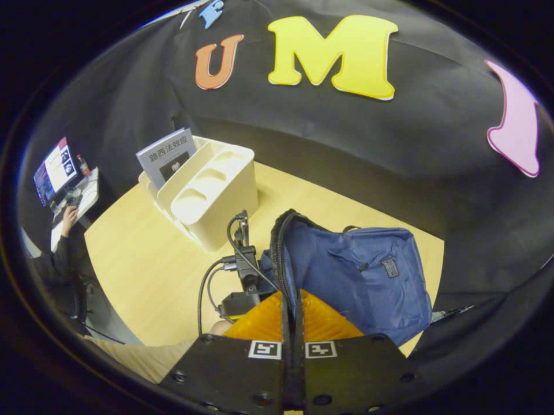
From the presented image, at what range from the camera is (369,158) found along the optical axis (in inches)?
16.22

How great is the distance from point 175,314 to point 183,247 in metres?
0.218

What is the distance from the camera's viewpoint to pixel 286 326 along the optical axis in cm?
8.0

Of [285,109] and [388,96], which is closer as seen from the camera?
[388,96]

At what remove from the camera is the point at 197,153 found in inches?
20.11

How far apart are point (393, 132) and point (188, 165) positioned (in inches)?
21.14

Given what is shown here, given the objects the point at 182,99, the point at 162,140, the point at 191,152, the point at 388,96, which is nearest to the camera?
the point at 388,96

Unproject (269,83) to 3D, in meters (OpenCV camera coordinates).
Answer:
(-0.029, -0.437, 0.467)

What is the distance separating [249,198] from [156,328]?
0.478 m

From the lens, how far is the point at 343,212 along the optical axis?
1.681 feet

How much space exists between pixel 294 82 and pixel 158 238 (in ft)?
2.174

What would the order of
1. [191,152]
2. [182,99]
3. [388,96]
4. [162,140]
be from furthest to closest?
1. [182,99]
2. [191,152]
3. [162,140]
4. [388,96]

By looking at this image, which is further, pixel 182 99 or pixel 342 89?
pixel 182 99

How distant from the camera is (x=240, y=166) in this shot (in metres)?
0.405

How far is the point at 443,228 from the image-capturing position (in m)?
0.357

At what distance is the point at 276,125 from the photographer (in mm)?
553

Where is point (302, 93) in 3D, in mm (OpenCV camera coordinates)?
(62, -353, 426)

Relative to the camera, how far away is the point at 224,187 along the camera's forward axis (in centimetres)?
37.9

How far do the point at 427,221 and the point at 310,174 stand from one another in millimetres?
388

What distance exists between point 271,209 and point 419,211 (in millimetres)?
412

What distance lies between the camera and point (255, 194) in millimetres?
501

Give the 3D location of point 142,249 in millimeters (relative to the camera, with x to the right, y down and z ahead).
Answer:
(-449, 141, 495)

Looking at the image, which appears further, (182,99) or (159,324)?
(182,99)
